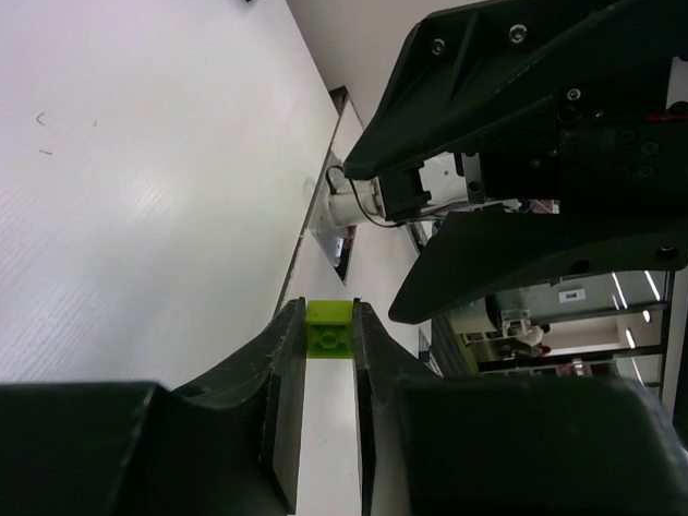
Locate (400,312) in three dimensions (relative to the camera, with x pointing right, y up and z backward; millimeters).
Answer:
(23, -22, -170)

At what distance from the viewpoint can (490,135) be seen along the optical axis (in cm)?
18.6

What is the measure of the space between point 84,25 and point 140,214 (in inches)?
5.92

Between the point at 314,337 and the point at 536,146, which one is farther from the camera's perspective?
the point at 536,146

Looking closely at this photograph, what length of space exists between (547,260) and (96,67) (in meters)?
0.353

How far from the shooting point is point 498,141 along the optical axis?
0.186 meters

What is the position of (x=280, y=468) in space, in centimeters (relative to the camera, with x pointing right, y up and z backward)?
(-1.2, -3.9, -7.8)

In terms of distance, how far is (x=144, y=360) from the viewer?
32.1 cm

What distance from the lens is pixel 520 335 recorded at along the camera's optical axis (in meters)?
4.922

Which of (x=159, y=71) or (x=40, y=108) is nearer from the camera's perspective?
(x=40, y=108)

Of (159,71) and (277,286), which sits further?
(277,286)

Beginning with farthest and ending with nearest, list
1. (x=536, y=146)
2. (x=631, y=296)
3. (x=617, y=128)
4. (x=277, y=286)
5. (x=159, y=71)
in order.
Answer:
1. (x=631, y=296)
2. (x=277, y=286)
3. (x=159, y=71)
4. (x=536, y=146)
5. (x=617, y=128)

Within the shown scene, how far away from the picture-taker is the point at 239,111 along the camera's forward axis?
0.506 meters

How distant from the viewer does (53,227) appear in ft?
0.914

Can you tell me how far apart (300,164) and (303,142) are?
0.045 meters

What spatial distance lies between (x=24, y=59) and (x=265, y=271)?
283 millimetres

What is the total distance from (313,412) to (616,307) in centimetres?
493.5

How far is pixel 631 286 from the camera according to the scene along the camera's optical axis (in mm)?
4393

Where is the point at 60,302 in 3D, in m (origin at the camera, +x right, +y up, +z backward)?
(-0.181, -0.029, -0.273)

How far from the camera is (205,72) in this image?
1.509ft

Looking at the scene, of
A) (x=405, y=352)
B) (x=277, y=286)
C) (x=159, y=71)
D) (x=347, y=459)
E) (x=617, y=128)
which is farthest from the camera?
(x=347, y=459)

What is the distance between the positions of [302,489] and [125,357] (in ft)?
0.867

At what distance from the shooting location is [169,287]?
35.7 cm
